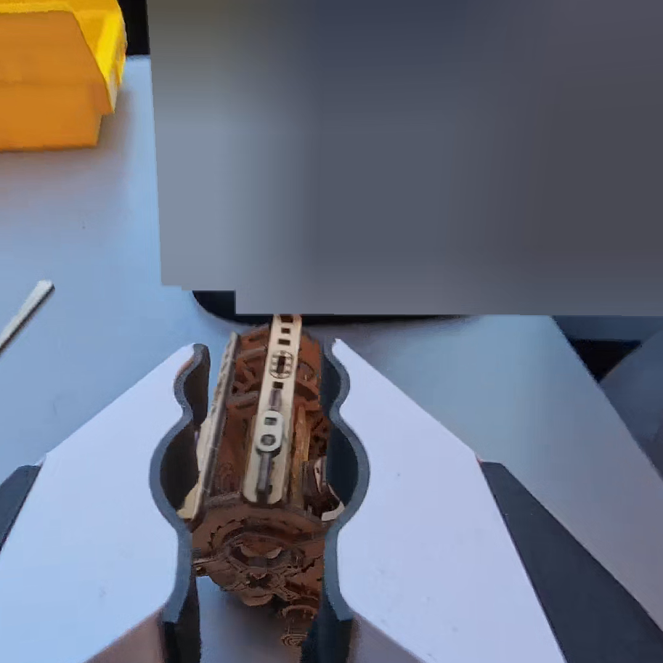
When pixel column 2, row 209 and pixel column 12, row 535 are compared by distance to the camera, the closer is pixel column 12, row 535.
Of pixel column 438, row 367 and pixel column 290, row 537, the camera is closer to pixel column 290, row 537.
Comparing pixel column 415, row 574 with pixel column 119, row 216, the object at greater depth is pixel column 119, row 216.
